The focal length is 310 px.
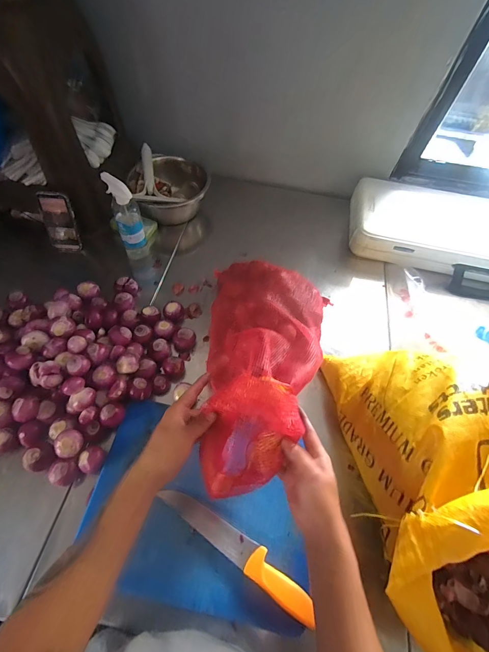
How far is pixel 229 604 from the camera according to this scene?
1.674 ft

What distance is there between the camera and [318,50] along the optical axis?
0.812 metres

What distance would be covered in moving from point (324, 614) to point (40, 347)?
0.652 metres

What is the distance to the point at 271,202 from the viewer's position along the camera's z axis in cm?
109.1

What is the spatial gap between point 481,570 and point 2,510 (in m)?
0.752

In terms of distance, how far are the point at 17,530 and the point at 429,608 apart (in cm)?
62.5

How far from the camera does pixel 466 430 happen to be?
0.461 metres

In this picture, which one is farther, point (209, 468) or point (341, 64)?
point (341, 64)

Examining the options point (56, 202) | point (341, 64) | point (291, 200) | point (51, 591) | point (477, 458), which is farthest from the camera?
point (291, 200)

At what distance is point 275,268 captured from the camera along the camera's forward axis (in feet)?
2.399

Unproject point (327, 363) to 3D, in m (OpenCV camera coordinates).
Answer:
(0.181, 0.080, 0.704)

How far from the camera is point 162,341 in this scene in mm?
707

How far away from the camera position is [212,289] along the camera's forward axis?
0.837m

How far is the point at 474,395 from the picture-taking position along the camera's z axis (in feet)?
1.605

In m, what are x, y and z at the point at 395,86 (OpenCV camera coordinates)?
(0.399, -0.640, 0.820)

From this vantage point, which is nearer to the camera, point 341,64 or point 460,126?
point 341,64

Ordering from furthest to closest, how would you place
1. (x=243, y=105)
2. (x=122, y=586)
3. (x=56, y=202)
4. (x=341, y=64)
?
1. (x=243, y=105)
2. (x=341, y=64)
3. (x=56, y=202)
4. (x=122, y=586)

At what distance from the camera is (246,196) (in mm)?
1096

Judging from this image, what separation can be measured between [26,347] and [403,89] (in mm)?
1113

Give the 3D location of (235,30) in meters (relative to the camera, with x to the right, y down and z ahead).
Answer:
(-0.025, -0.772, 0.777)

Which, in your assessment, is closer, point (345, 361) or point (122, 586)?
point (122, 586)

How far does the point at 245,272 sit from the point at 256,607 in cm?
61.8

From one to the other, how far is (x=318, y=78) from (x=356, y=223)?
0.420 meters
